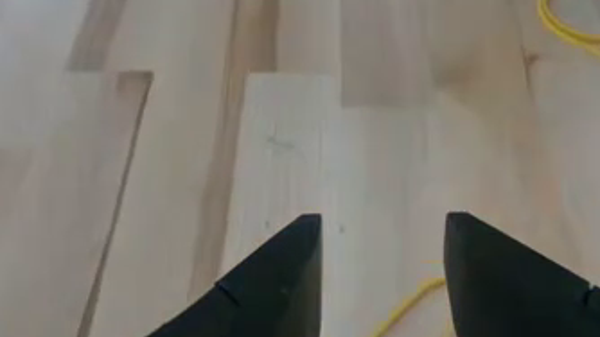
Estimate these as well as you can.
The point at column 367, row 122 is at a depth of 25 cm.
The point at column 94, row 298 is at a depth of 22 cm.
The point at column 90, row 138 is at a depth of 26 cm.
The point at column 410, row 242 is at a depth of 22 cm.
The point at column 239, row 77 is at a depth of 27 cm.
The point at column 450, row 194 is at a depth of 23 cm.
